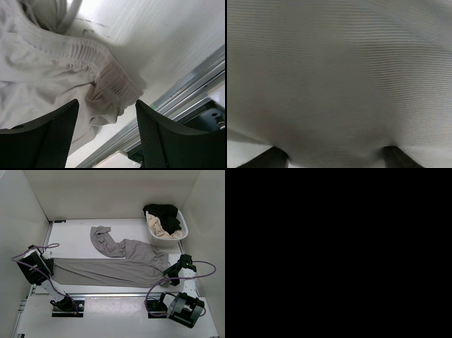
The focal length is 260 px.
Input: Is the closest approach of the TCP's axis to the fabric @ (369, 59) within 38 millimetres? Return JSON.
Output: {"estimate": false}
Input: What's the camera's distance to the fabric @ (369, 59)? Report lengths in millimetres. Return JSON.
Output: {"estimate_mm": 101}
